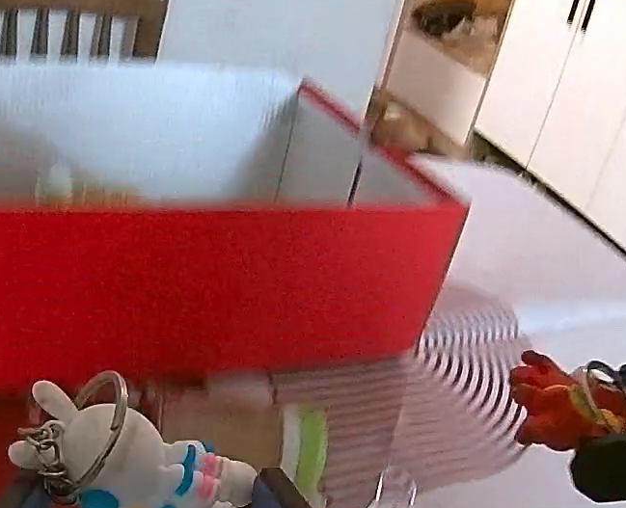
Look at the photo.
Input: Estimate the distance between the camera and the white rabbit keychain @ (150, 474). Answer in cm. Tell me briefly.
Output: Maybe 14.4cm.
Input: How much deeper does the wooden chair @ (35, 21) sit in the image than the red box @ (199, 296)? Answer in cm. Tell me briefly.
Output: 76.3cm, approximately.
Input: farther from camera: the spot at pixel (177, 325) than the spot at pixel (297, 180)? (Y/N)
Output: N.
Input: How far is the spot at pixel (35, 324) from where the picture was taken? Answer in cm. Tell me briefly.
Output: Estimated at 30.7cm.
